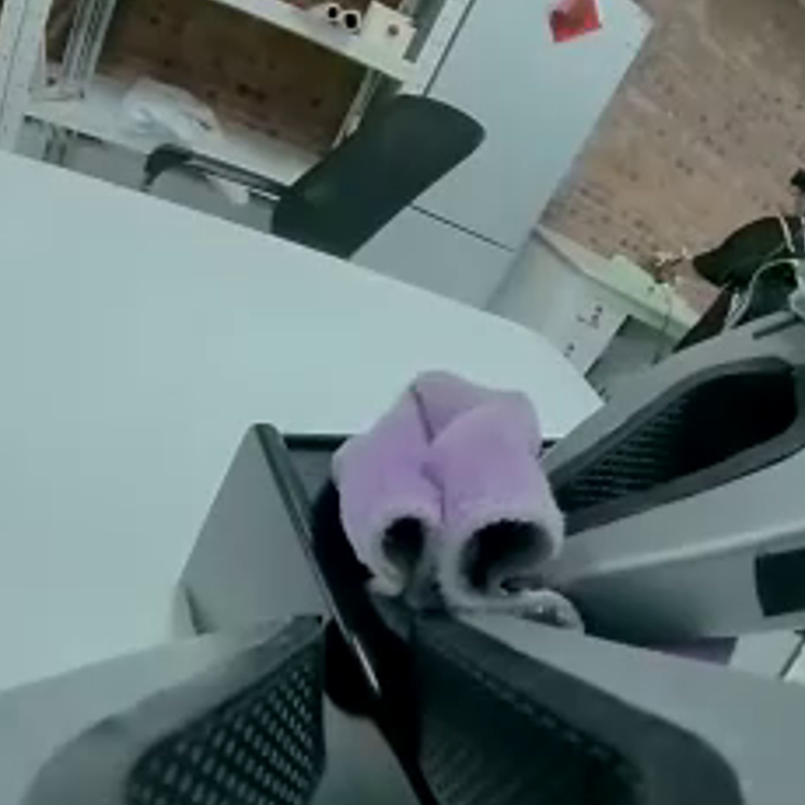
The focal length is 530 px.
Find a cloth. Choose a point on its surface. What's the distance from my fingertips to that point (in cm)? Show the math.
Where the fingertips would meet: pixel (401, 599), depth ~ 11.0 cm
Cloth: pixel (449, 488), depth ~ 10.1 cm
Forward = object depth - fingertip depth = 10.1 - 11.0 = -0.9 cm
Right of the fingertips ~ 0.9 cm
Down from the fingertips ~ -2.8 cm
Distance = sqrt(forward**2 + right**2 + down**2) = sqrt((-0.9)**2 + 0.9**2 + (-2.8)**2) = 3.1 cm
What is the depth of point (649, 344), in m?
2.485
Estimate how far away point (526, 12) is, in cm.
125.4
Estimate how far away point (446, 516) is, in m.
0.096
